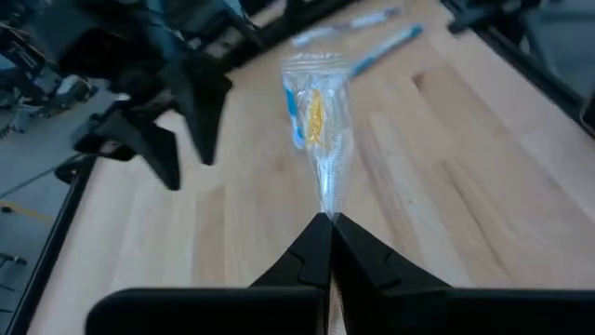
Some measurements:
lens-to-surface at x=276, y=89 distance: 49 cm
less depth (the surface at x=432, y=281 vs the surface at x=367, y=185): the surface at x=432, y=281
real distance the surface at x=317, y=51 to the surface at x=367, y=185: 28 cm
